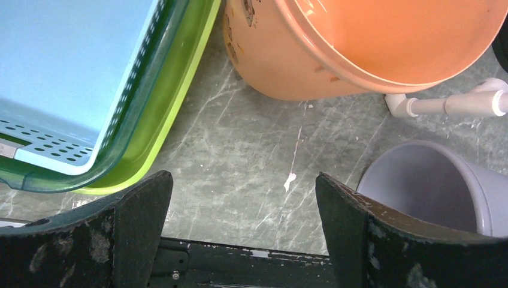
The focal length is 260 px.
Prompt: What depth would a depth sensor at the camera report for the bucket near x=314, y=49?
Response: 7.2 inches

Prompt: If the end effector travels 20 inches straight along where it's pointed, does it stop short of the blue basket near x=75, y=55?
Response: no

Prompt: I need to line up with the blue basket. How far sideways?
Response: 8.4 inches to the left

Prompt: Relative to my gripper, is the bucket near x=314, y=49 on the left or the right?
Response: right

